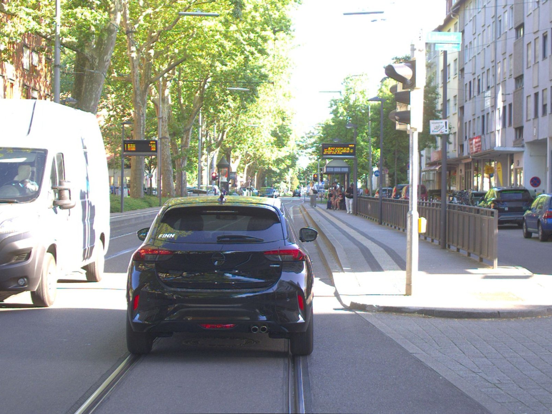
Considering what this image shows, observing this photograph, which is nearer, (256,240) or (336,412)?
(336,412)

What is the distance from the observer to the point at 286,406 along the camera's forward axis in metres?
8.40

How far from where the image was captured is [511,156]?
235ft

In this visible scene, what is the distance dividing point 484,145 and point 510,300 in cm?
5715

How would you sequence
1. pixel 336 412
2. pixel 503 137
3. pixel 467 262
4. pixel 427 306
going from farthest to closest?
pixel 503 137 → pixel 467 262 → pixel 427 306 → pixel 336 412

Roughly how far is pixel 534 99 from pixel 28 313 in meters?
52.5

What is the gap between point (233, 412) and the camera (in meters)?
8.13

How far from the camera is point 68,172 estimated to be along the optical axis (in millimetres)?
15499

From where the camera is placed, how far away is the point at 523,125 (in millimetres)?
66939

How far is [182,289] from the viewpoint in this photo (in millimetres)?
10019

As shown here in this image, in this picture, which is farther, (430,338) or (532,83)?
(532,83)

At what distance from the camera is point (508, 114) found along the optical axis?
71908 mm

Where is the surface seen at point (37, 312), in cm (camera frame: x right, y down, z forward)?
(-285, 125, 1406)

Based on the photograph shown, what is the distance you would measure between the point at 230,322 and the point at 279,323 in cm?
41

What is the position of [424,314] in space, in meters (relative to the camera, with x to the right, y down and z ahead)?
(1.73, 1.25, 13.81)

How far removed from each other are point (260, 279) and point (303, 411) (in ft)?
6.17

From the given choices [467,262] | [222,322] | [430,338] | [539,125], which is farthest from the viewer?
[539,125]

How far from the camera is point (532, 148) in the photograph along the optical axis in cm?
6316

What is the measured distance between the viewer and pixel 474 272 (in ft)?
63.1

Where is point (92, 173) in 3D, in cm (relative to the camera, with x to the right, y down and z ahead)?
(-265, -48, 1707)

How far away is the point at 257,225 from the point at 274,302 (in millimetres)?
754

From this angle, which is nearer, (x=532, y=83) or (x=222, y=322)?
(x=222, y=322)

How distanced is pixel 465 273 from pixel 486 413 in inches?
442
